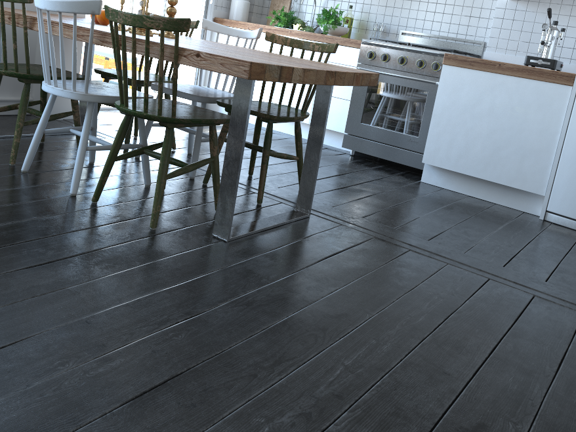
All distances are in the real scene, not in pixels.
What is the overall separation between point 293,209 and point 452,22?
2.49 m

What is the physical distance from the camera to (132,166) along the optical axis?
122 inches

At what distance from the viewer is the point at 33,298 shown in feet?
5.37

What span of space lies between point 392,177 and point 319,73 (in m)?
1.80

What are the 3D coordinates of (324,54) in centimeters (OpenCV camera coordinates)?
(29, -129, 451)

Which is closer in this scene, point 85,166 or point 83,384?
point 83,384

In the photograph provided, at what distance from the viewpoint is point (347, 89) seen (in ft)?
14.6

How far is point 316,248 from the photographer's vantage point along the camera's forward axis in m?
2.39

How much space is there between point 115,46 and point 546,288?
197 cm

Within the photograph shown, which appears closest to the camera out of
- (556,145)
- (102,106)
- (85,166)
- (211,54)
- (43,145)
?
(211,54)

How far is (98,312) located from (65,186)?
115cm

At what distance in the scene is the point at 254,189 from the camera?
10.1 feet

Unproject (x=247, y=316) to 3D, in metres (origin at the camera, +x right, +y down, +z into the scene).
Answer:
(-0.12, 0.29, 1.75)

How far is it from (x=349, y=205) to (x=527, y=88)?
135 cm

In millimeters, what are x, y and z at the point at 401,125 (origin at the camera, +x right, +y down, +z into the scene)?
(811, -647, 4105)

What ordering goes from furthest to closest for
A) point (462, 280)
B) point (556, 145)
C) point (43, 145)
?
point (556, 145) → point (43, 145) → point (462, 280)

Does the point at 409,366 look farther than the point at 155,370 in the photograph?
Yes

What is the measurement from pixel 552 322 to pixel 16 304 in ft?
5.70

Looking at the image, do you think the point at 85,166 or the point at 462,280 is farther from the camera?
the point at 85,166

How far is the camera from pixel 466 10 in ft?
14.2

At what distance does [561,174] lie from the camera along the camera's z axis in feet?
11.2

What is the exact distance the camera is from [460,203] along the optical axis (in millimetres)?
3542

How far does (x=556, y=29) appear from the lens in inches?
143
